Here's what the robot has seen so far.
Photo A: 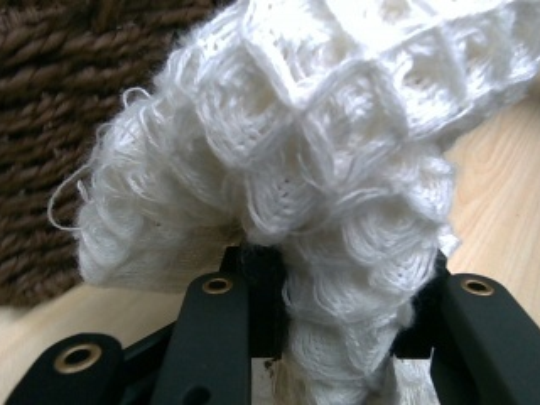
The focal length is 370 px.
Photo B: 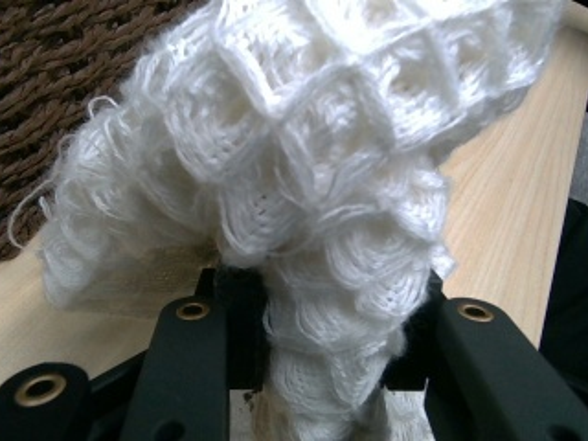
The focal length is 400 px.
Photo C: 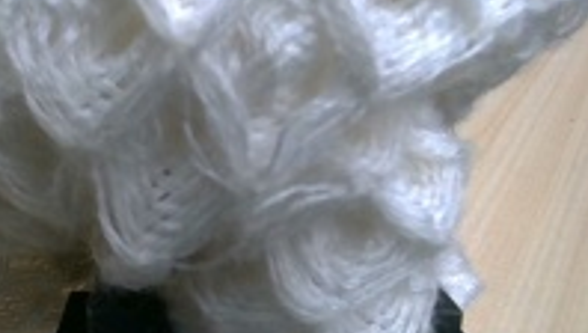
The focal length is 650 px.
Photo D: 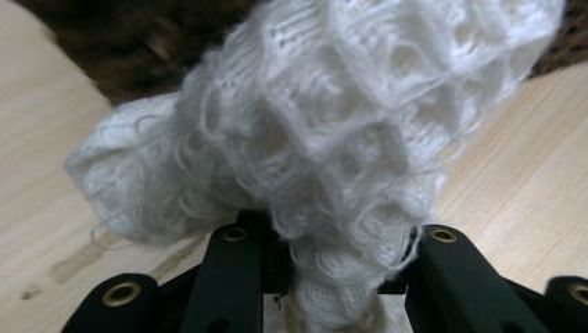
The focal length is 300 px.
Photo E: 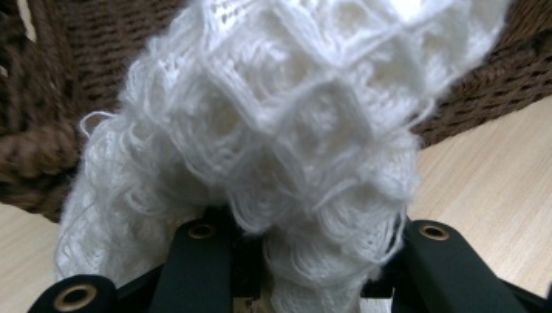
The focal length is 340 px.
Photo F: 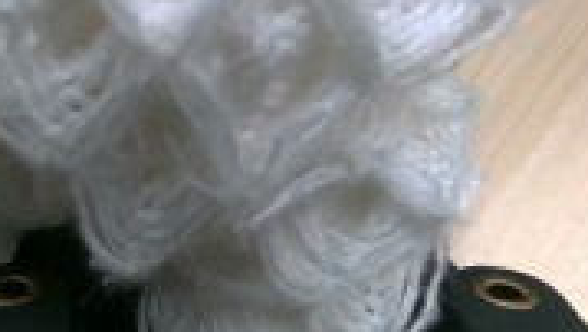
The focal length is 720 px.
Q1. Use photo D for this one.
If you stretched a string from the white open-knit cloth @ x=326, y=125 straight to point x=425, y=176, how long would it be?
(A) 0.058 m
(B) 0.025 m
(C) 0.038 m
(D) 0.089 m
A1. (B) 0.025 m

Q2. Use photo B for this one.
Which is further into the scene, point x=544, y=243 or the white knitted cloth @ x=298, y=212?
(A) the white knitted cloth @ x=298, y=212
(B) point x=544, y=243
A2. (B) point x=544, y=243

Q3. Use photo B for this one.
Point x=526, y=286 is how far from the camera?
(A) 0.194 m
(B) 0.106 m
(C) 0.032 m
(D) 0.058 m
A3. (A) 0.194 m

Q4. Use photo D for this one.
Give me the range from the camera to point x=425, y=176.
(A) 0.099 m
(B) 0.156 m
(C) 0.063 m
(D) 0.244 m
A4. (C) 0.063 m

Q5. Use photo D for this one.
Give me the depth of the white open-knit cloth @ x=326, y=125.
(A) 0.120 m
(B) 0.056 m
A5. (B) 0.056 m

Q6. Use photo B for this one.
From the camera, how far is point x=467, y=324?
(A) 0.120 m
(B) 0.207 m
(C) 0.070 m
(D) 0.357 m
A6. (C) 0.070 m

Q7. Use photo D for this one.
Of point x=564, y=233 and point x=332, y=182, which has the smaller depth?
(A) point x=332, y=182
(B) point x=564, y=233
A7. (A) point x=332, y=182

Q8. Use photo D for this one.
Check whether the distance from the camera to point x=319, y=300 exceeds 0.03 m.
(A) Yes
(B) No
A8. (A) Yes

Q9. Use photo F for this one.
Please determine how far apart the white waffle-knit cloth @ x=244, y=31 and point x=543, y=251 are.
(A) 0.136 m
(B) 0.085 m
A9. (A) 0.136 m

